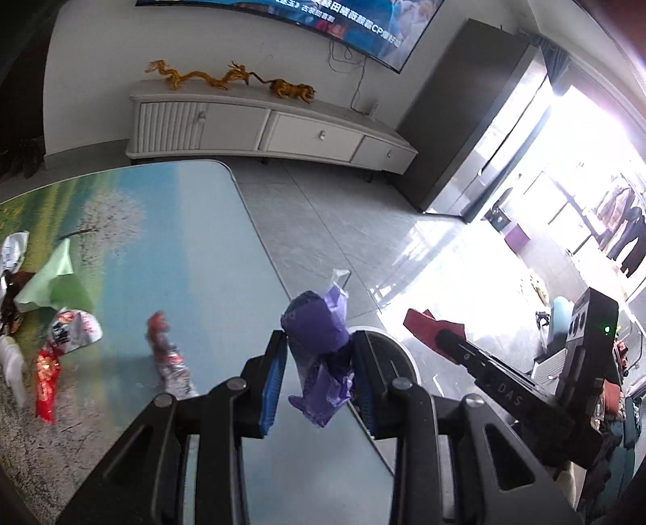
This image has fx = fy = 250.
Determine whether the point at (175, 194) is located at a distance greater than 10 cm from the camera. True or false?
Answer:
true
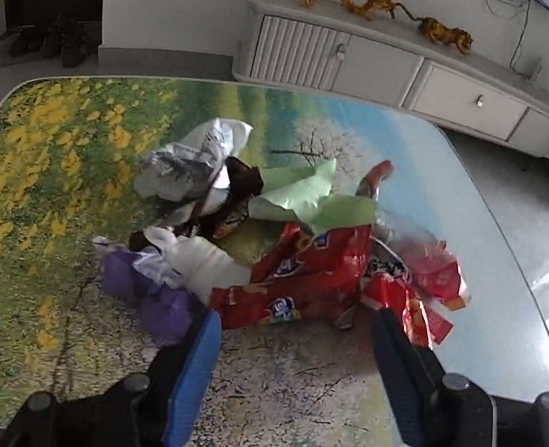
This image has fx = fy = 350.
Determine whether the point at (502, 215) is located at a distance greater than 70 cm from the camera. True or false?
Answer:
true
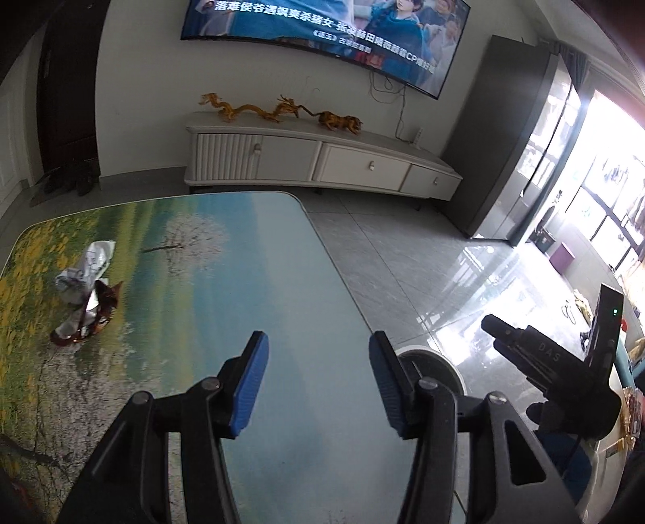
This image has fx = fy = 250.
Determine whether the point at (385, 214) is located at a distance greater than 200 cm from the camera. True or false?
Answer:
false
